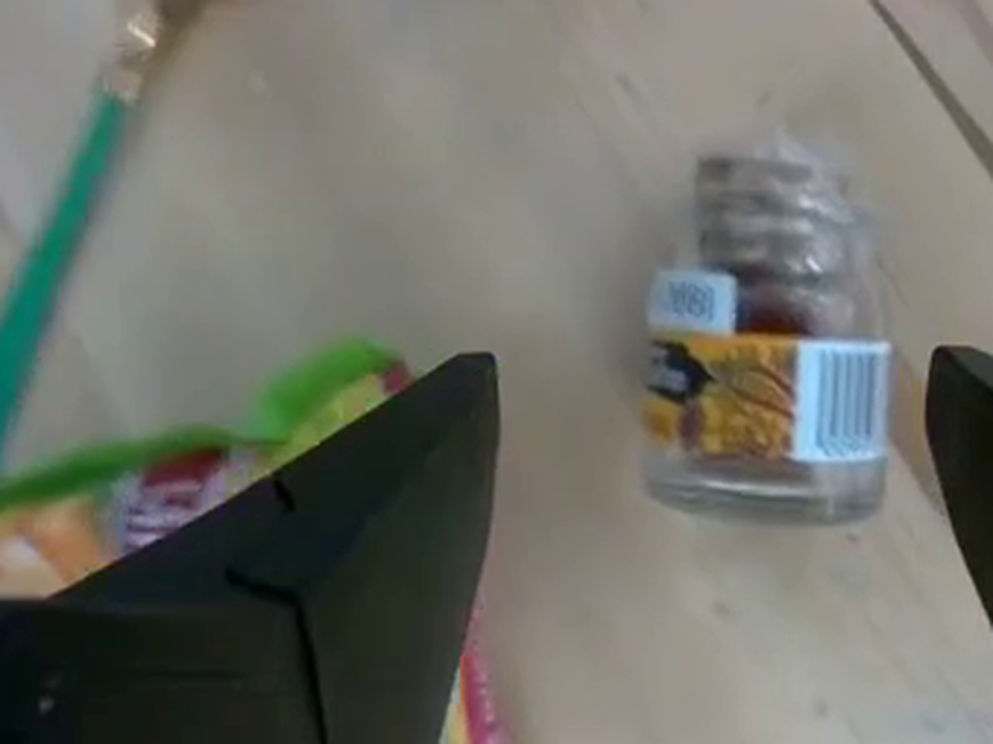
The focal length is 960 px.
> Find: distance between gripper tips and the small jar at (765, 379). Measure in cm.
3.6
